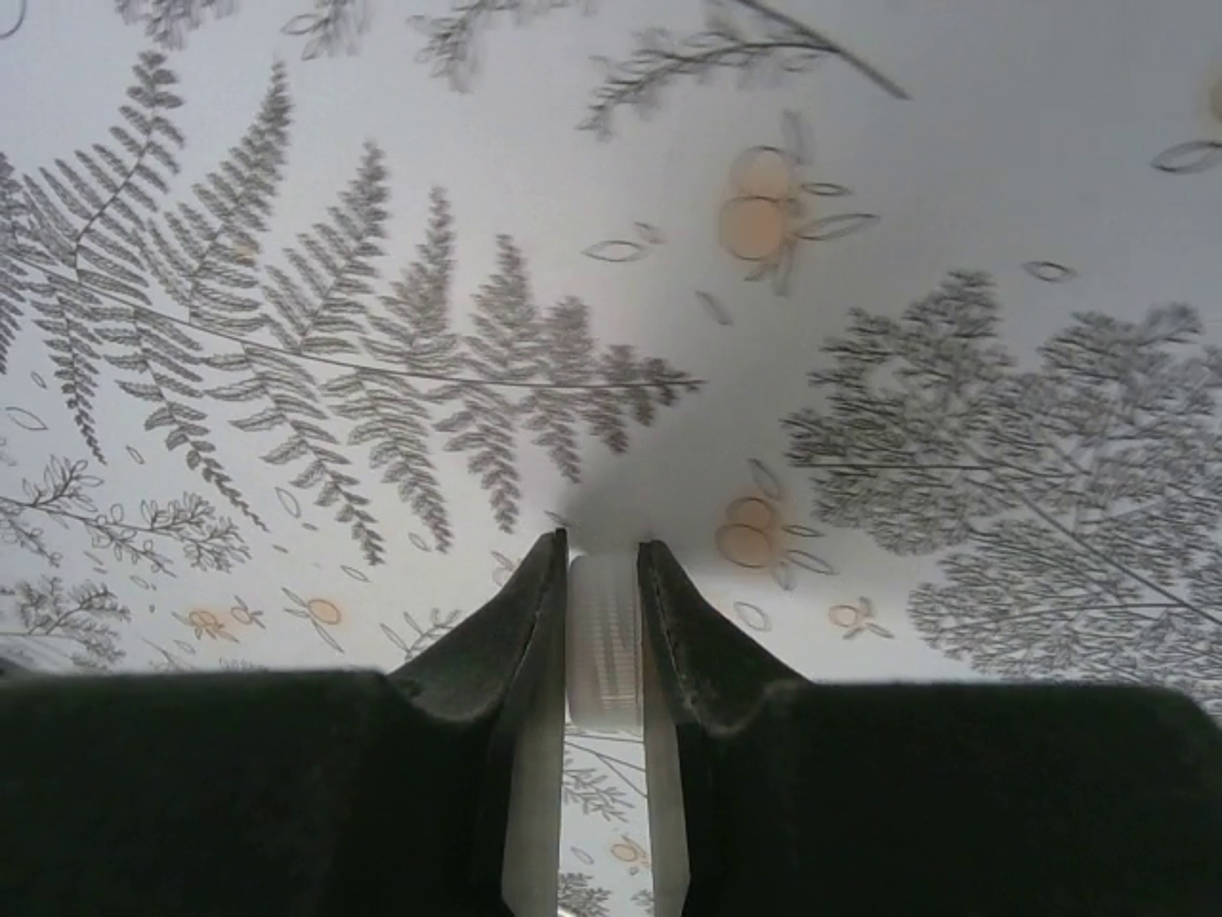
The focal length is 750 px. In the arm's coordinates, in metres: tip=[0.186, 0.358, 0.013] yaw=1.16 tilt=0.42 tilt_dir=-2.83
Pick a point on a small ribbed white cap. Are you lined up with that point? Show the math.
Small ribbed white cap: at (608, 640)
Going straight down, the gripper lands at: (605, 552)
Offset right in the image ~ 0.004 m
Offset up in the image ~ -0.010 m
Image right, in the arm's axes = (cos(yaw), sin(yaw)) = (cos(1.16), sin(1.16)) = (0.399, 0.917)
Image up, in the arm's axes = (-sin(yaw), cos(yaw)) = (-0.917, 0.399)
Move = offset right * image right + offset up * image up = 0.004 * (0.399, 0.917) + (-0.010) * (-0.917, 0.399) = (0.011, 0.000) m
Target = tip + move = (0.186, 0.358) + (0.011, 0.000) = (0.197, 0.358) m
Distance to move = sqrt(0.011**2 + 0.000**2) = 0.011 m
Lined up (within 0.02 m)? 0.011 < 0.02, so yes
